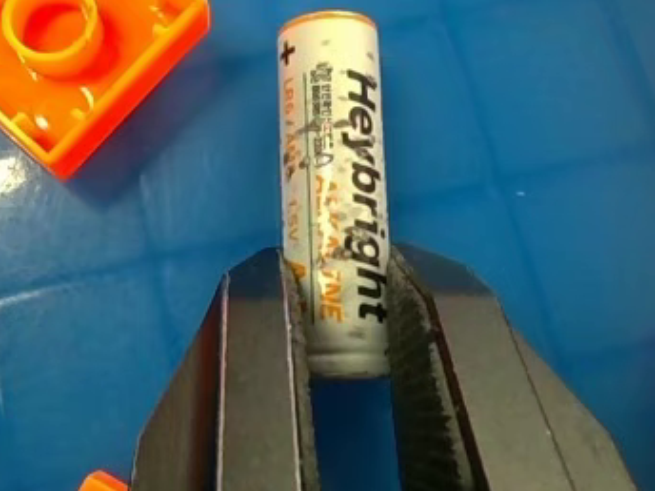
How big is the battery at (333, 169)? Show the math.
Physical span ≈ 5.0 cm
Endpoints: (330, 12), (339, 375)
Span in pixels = √((339 - 330)² + (375 - 12)²) = 363 px
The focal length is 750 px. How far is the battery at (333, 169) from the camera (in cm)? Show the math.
Depth = focal length × physical span / span in pixels = 750 × 5.0 / 363 = 10.3 cm
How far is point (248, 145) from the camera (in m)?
0.12
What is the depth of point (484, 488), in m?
0.06
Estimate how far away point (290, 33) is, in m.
0.11
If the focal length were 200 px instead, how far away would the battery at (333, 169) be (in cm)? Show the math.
Depth = focal length × physical span / span in pixels = 200 × 5.0 / 363 = 2.8 cm
